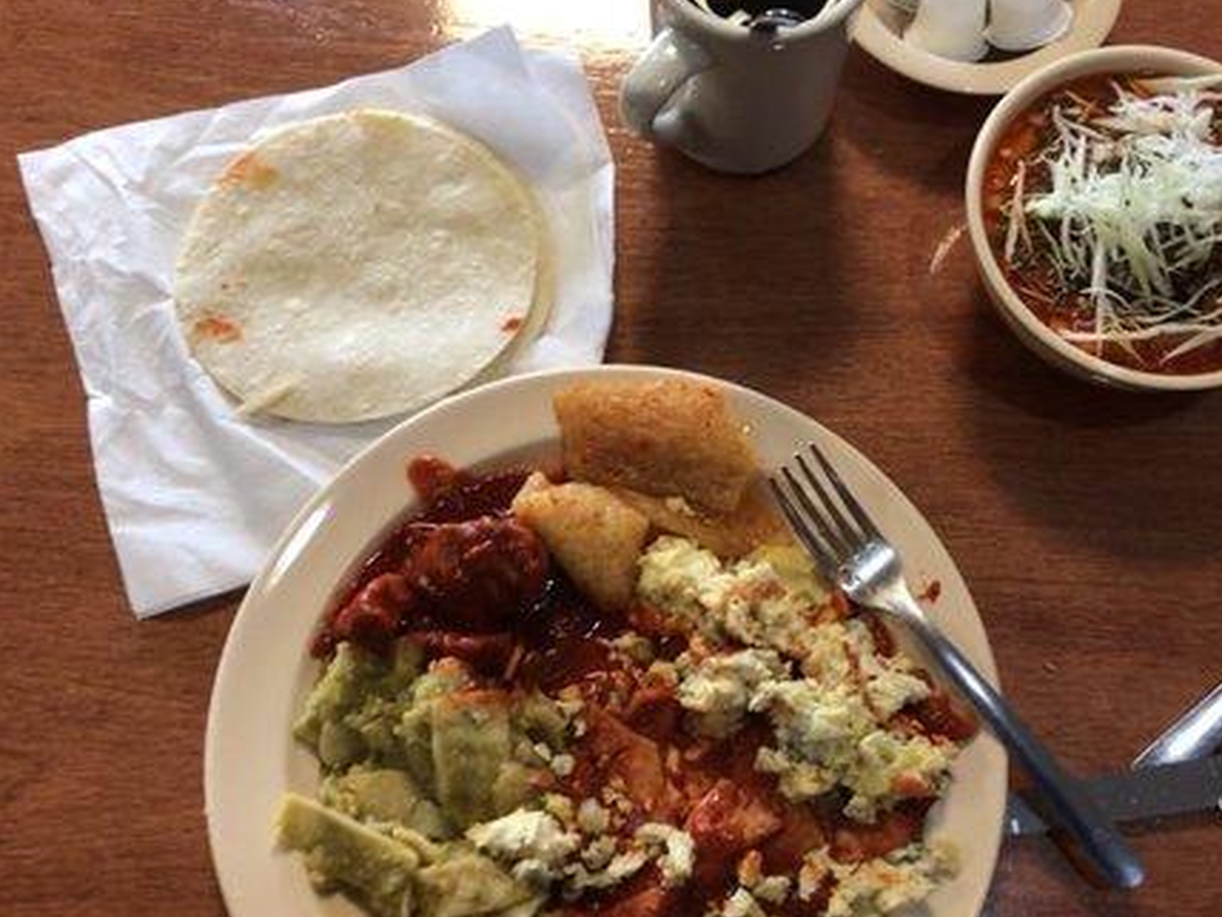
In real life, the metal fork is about 0.176 meters long.
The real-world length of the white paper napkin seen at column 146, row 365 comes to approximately 0.213 meters.
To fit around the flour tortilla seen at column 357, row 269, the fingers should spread 0.131 meters.
